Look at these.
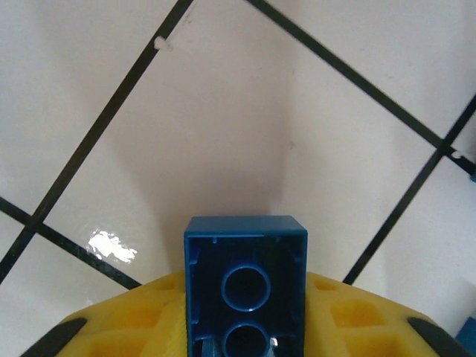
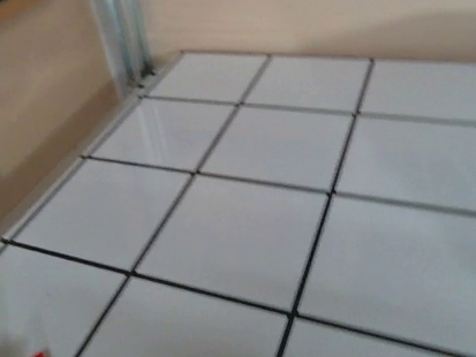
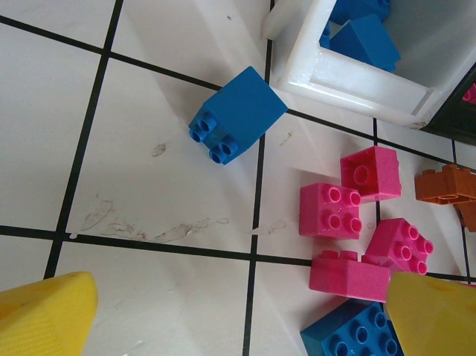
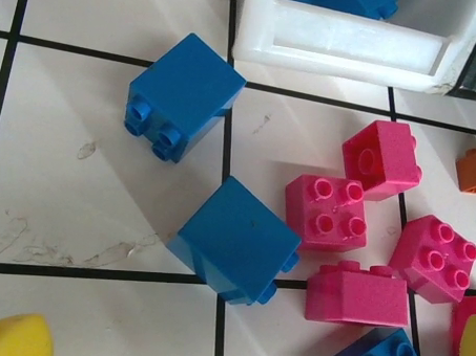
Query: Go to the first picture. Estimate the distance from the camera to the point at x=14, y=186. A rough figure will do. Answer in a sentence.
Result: The point at x=14, y=186 sits about 9 cm away.
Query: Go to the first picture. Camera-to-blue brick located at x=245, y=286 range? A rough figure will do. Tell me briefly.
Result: About 9 cm from the camera.
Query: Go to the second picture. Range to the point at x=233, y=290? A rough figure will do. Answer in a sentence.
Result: It's roughly 25 cm from the lens.
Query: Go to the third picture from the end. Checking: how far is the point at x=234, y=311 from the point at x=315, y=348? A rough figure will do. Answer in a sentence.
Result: I get 5 cm.
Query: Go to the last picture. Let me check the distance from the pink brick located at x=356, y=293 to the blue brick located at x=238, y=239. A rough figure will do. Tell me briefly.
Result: Approximately 5 cm.
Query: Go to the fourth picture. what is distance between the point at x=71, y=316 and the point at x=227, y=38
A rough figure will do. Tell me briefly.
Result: About 15 cm apart.
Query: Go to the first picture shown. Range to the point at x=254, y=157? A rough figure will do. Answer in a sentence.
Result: It's 10 cm away.
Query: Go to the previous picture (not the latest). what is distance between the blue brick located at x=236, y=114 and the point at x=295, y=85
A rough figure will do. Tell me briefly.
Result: Close to 4 cm.
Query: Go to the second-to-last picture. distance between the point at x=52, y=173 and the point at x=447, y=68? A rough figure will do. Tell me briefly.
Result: Best guess: 24 cm.
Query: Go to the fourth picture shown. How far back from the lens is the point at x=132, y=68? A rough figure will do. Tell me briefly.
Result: Somewhere near 20 cm.
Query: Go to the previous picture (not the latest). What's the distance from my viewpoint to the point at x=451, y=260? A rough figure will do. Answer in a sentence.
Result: It's about 24 cm away.
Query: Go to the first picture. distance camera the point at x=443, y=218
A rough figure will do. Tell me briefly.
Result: Roughly 10 cm from the viewpoint.
